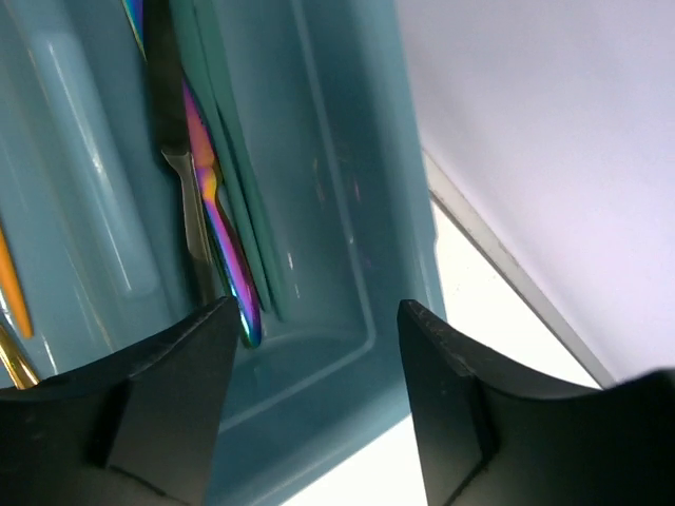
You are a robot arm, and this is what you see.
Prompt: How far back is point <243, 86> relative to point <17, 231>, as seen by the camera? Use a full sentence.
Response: The distance from the camera to point <243, 86> exceeds that to point <17, 231> by 0.041 metres.

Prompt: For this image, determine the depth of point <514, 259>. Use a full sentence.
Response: Seen from the camera, point <514, 259> lies at a depth of 0.397 metres.

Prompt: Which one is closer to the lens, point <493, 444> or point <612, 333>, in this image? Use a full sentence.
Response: The nearer to the camera, of point <493, 444> and point <612, 333>, is point <493, 444>.

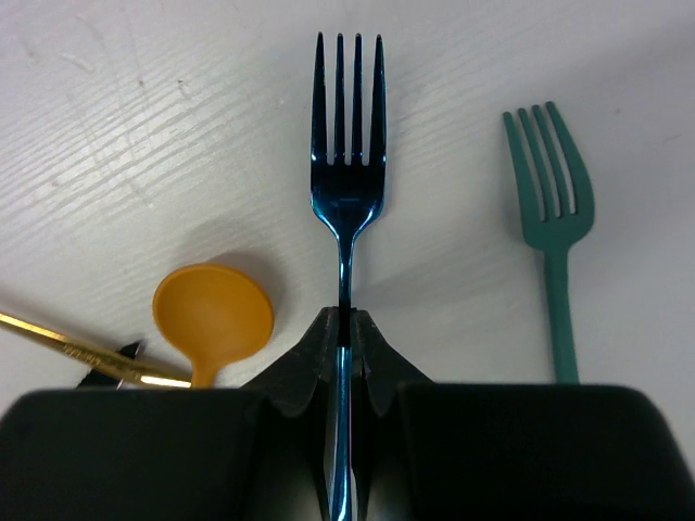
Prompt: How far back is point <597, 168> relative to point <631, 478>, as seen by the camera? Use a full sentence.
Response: The distance from the camera to point <597, 168> exceeds that to point <631, 478> by 0.115 metres.

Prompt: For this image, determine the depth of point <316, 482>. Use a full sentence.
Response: Seen from the camera, point <316, 482> lies at a depth of 0.060 metres.

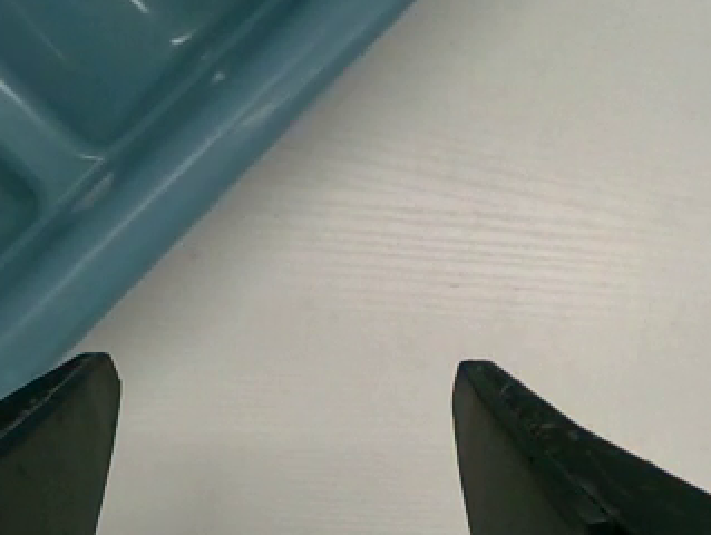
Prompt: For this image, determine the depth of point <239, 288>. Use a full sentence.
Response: Seen from the camera, point <239, 288> lies at a depth of 0.311 metres.

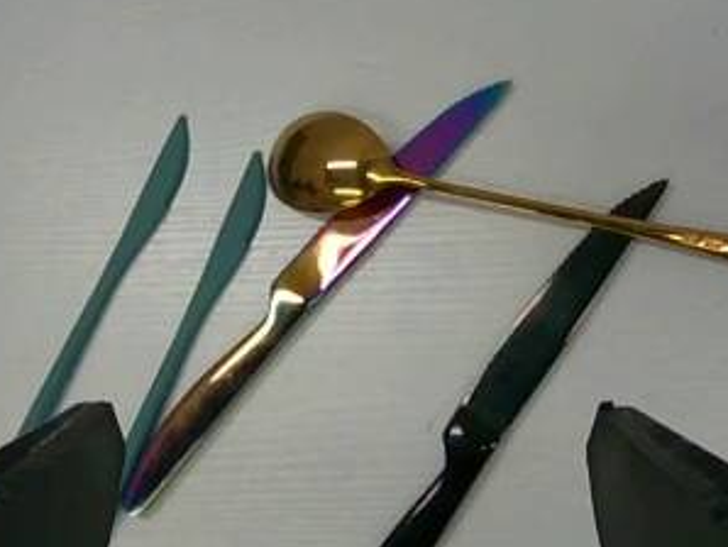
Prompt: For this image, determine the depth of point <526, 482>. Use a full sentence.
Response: Seen from the camera, point <526, 482> lies at a depth of 0.329 metres.

